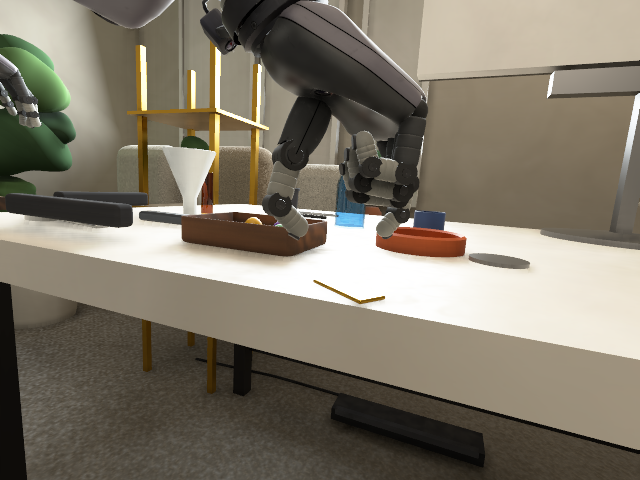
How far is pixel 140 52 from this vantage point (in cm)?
122.5

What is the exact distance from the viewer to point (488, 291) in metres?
0.284

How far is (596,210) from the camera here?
5.733ft

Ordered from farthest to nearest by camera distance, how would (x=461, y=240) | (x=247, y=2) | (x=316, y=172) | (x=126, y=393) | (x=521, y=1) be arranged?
1. (x=316, y=172)
2. (x=126, y=393)
3. (x=521, y=1)
4. (x=461, y=240)
5. (x=247, y=2)

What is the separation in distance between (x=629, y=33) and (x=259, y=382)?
153.5 centimetres

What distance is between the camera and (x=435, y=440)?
1047 mm

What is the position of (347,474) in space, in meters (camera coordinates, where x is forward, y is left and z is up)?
(0.970, -0.080, -0.684)

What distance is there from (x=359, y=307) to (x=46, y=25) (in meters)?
2.947

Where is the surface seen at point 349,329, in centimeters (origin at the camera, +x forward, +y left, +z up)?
(23.1, -2.1, -6.2)

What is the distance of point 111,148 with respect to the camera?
260.2 centimetres

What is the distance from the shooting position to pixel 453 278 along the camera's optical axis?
1.056 feet

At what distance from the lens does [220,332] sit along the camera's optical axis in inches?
10.79

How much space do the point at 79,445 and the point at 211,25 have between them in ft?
4.192

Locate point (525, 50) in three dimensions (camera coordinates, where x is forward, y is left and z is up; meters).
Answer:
(0.758, -0.469, 0.433)

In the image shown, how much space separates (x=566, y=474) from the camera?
1017 millimetres

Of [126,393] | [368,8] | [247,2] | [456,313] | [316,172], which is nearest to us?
[247,2]

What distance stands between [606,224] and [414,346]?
82.69 inches

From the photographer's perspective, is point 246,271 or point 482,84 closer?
point 246,271

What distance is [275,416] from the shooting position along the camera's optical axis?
47.05 inches

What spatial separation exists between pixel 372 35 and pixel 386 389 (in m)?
1.961

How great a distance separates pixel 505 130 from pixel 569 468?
5.173 feet

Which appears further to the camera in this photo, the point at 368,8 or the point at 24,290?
the point at 368,8

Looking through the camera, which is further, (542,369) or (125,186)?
(125,186)
